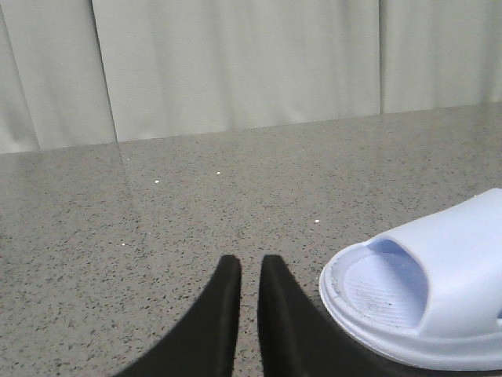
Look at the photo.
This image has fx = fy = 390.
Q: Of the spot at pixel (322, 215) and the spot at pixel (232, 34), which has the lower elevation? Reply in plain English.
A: The spot at pixel (322, 215) is lower.
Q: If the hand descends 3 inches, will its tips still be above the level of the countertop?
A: yes
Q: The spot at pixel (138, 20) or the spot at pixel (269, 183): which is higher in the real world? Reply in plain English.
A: The spot at pixel (138, 20) is higher.
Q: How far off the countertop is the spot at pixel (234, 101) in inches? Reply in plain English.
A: Its height is 1.7 inches.
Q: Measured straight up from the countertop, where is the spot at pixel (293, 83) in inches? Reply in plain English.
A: It's 2.5 inches up.
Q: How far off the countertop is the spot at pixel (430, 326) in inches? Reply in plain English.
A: Its height is 1.3 inches.
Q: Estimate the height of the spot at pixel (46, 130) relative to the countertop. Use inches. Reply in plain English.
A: It's 1.1 inches up.
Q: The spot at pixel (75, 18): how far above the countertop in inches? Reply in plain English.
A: Its height is 7.2 inches.
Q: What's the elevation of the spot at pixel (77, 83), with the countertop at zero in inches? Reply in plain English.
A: Its height is 3.8 inches.
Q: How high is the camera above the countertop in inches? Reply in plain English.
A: It's 6.7 inches up.
